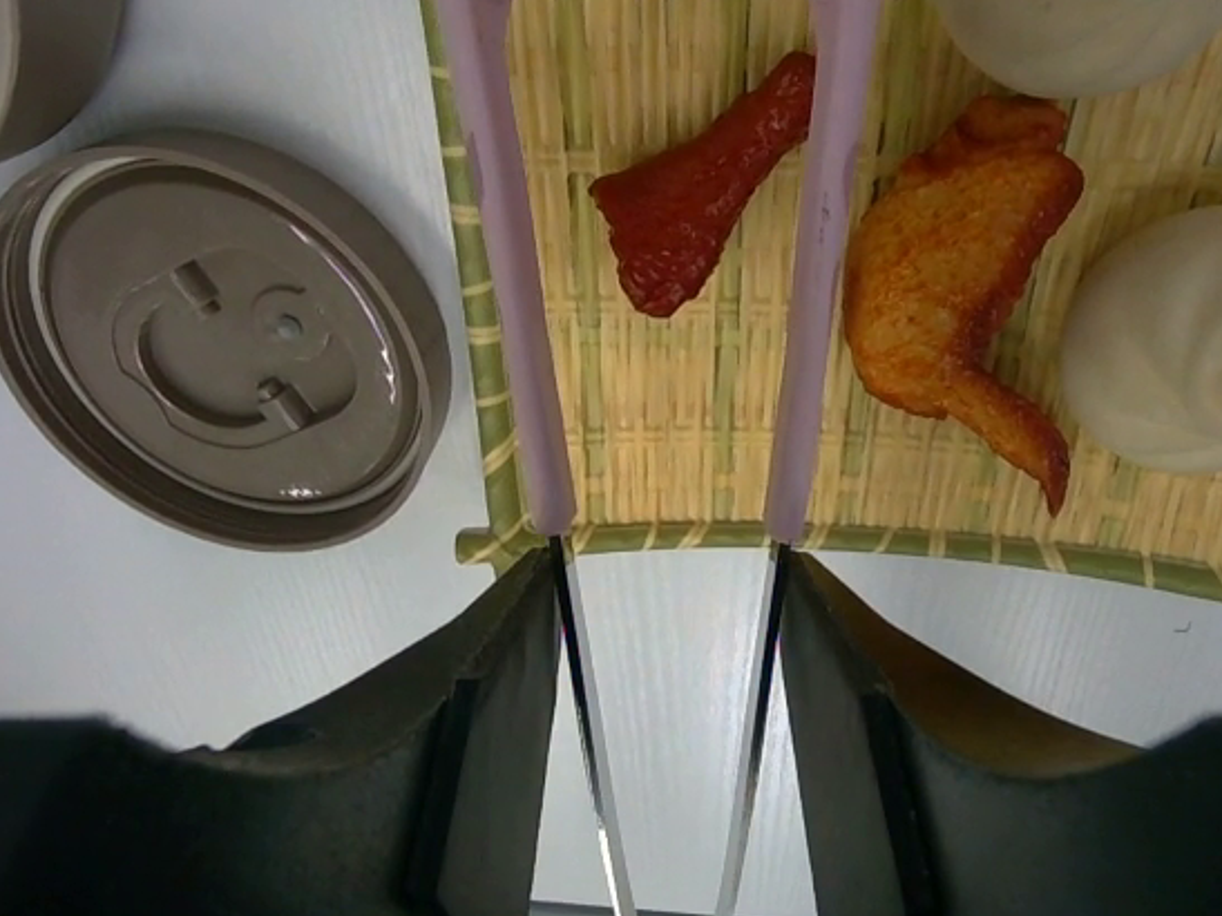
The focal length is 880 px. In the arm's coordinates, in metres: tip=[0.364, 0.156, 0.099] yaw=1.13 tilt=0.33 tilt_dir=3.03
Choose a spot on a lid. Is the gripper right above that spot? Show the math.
Lid: pixel (215, 349)
Going straight down, the gripper lands at: (707, 356)
Gap right in the picture ≈ -0.133 m
Gap up in the picture ≈ -0.004 m
Picture right, in the arm's axes = (cos(yaw), sin(yaw)) = (cos(1.13), sin(1.13)) = (0.427, 0.904)
Picture up, in the arm's axes = (-sin(yaw), cos(yaw)) = (-0.904, 0.427)
Move = gap right × picture right + gap up × picture up = -0.133 × (0.427, 0.904) + (-0.004) × (-0.904, 0.427) = (-0.053, -0.122) m
New position = tip + move = (0.364, 0.156) + (-0.053, -0.122) = (0.311, 0.034) m
Length of the move = √((-0.053)² + (-0.122)²) = 0.133 m
Lined up (within 0.02 m)? 0.133 ≥ 0.02, so no
